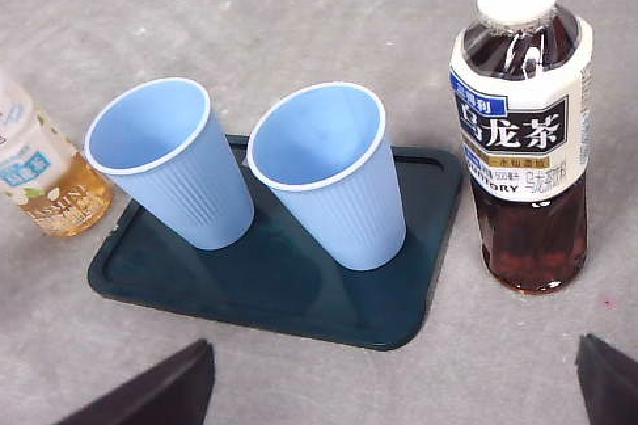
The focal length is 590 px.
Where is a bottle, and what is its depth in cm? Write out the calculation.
Location: (520, 72)
Edges: (457, 112), (588, 116)
Apparent size = √((588 − 457)² + (116 − 112)²) = 131 px
Actual size ≈ 5.6 cm
Depth = focal length × actual size / apparent size = 590 × 5.6 / 131 = 25.2 cm
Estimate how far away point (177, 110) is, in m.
0.41
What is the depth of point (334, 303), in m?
0.39
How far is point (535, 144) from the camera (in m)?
0.26
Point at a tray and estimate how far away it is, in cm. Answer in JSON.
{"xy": [273, 281], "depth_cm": 41.0}
